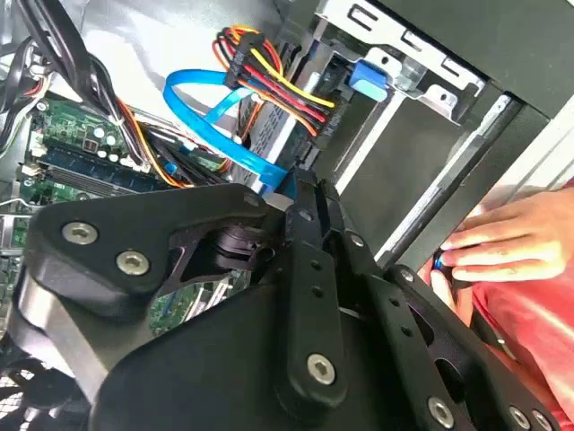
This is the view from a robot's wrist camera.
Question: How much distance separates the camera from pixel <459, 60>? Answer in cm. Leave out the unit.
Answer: 14.5

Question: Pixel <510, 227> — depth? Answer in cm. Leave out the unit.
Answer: 37.5

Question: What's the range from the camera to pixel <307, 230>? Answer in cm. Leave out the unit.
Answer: 11.1

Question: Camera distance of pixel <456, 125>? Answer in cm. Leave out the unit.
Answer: 18.5

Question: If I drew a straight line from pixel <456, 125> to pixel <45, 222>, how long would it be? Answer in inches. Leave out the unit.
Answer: 7.3

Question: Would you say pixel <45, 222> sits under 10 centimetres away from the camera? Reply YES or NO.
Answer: YES

